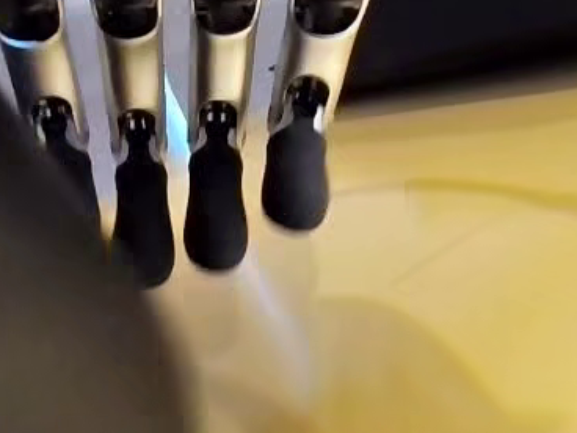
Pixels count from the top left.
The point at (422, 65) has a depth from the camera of 21.7cm.
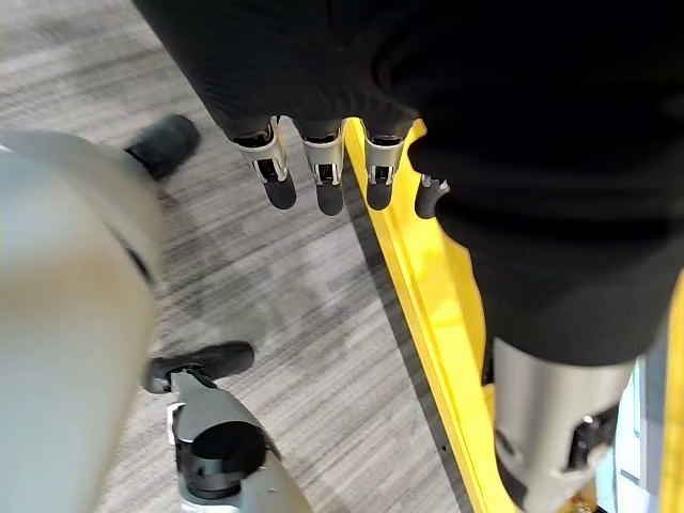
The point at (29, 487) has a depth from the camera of 11.1cm.
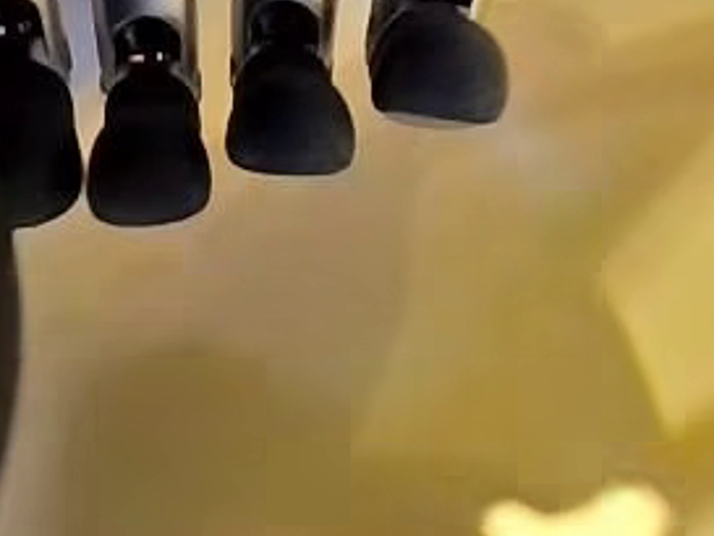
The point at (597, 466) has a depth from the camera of 17.0cm.
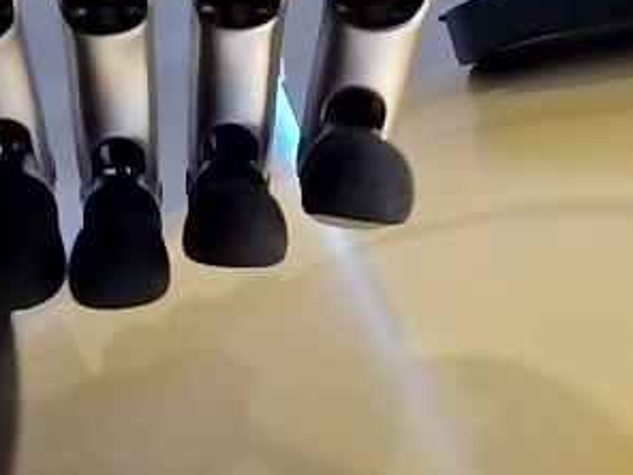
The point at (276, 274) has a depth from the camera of 21.9cm.
